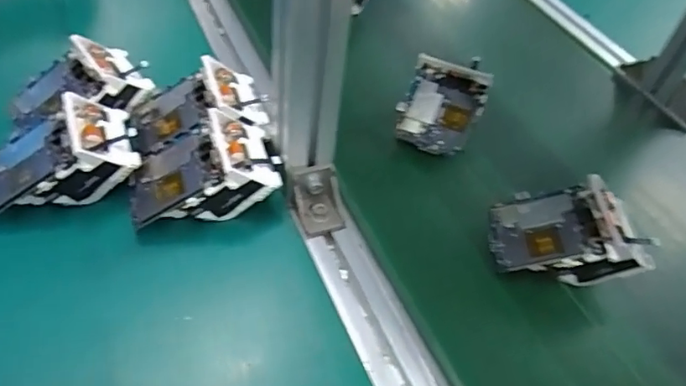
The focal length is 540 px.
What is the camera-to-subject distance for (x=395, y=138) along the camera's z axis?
20.51 inches

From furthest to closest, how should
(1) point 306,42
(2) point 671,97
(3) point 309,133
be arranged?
(2) point 671,97
(3) point 309,133
(1) point 306,42

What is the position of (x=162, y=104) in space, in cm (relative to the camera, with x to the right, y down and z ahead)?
(-16.4, -8.0, 48.7)

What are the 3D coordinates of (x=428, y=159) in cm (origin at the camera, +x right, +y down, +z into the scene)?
(8.3, -3.2, 51.5)

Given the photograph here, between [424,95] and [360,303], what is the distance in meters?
0.22

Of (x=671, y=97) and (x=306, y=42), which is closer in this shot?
(x=306, y=42)

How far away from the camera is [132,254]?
42.0 cm

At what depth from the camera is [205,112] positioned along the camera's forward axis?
457mm

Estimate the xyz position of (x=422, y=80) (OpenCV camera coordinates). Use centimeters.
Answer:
(7.8, -11.1, 52.7)

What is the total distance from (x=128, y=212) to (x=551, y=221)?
0.34 m

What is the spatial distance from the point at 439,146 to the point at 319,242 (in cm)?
15.3

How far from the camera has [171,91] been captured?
0.48m

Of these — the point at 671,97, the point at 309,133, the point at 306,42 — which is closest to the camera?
the point at 306,42

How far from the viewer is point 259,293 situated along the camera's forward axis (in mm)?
432

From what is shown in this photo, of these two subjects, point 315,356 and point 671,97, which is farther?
point 671,97

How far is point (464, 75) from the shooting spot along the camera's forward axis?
52.2cm

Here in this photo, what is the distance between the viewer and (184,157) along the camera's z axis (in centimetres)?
43.1

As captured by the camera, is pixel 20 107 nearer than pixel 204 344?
No

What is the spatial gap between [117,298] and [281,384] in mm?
144

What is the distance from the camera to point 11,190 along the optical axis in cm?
41.3

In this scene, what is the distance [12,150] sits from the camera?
1.429 feet

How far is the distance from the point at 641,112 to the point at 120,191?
1.840 ft

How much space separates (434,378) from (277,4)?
0.29 m
